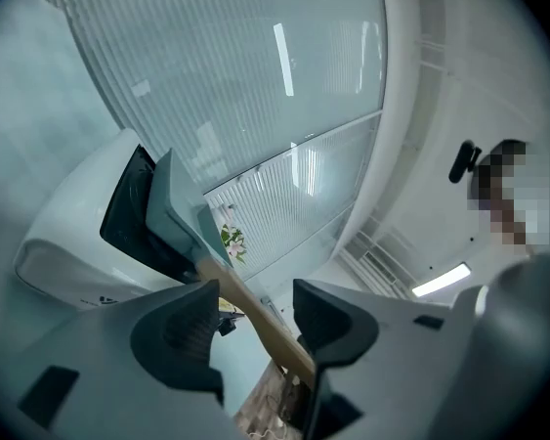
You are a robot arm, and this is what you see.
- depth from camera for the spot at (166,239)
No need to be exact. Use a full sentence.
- The spot at (166,239) lies at roughly 13 cm from the camera.
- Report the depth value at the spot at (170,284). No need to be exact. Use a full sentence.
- The range from the camera to the spot at (170,284) is 11 cm.
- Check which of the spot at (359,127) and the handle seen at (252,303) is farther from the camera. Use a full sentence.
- When the spot at (359,127) and the handle seen at (252,303) are compared by camera distance, the farther is the spot at (359,127).
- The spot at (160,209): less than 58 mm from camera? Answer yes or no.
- no
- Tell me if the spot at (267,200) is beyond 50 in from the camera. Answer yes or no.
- no
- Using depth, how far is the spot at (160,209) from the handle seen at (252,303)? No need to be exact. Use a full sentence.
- The vector from the spot at (160,209) to the handle seen at (252,303) has a length of 12 cm.
